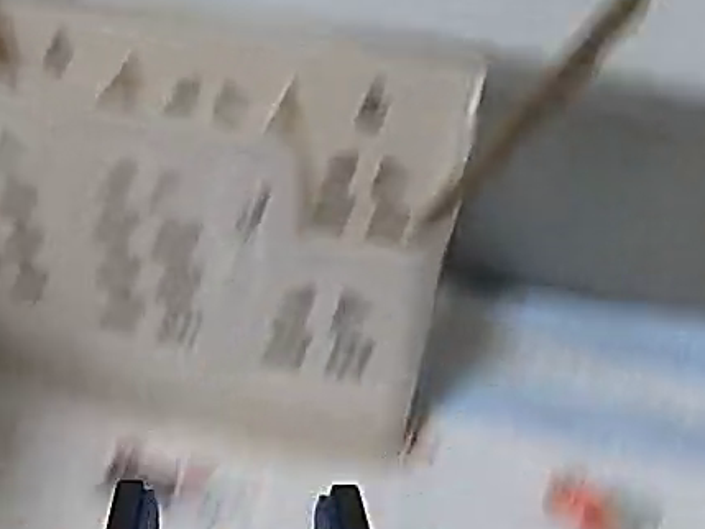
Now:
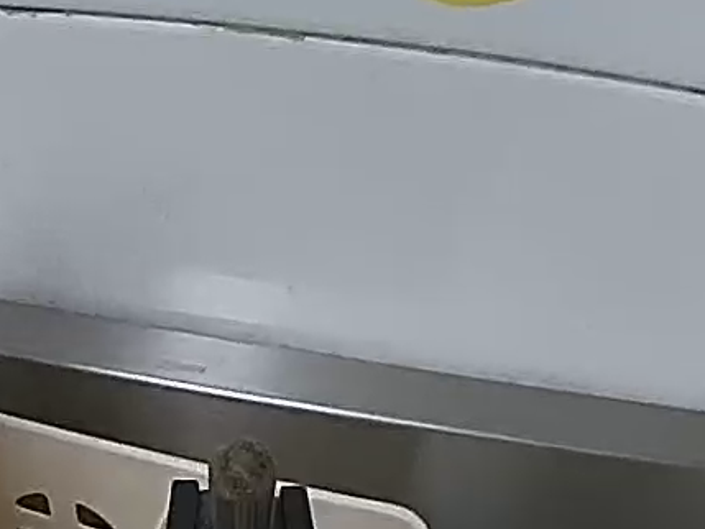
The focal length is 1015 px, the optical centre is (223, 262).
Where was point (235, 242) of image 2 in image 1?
out of view
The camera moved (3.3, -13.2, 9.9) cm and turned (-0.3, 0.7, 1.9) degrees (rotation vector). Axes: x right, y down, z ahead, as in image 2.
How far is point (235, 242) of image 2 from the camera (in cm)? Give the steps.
Match in image 1: out of view, so can't triangulate
Depth: about 31.7 cm
